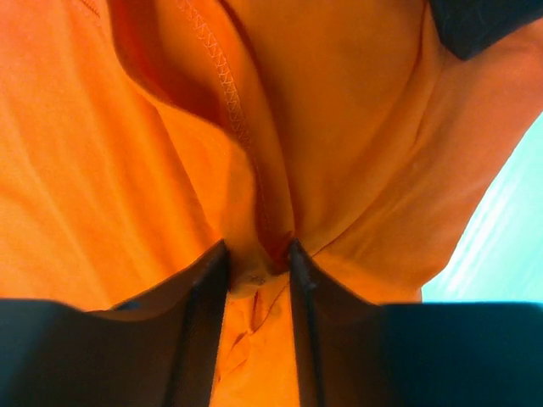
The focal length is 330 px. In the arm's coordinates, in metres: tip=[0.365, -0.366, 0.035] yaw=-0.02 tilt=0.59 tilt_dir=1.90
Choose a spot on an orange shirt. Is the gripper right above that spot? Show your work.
Orange shirt: at (170, 127)
Going straight down, the gripper lands at: (257, 243)
Gap right in the picture: about -0.039 m
Gap up in the picture: about 0.049 m
Picture right, in the arm's axes = (cos(yaw), sin(yaw)) = (cos(-0.02), sin(-0.02)) = (1.000, -0.020)
Picture up, in the arm's axes = (-sin(yaw), cos(yaw)) = (0.020, 1.000)
Move = gap right * picture right + gap up * picture up = -0.039 * (1.000, -0.020) + 0.049 * (0.020, 1.000) = (-0.038, 0.050) m
Target = tip + move = (0.365, -0.366) + (-0.038, 0.050) = (0.327, -0.316) m
Length of the move = sqrt((-0.038)^2 + 0.050^2) = 0.063 m
Lined up (within 0.02 m)? 0.063 >= 0.02, so no
